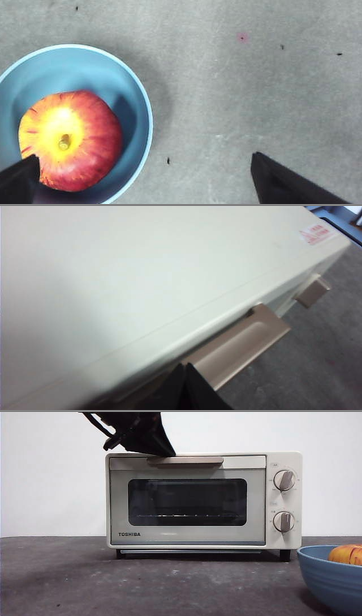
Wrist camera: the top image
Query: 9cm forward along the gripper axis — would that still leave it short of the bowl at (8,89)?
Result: yep
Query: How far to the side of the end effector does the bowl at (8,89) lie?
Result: Roughly 10.4cm left for the bowl at (8,89).
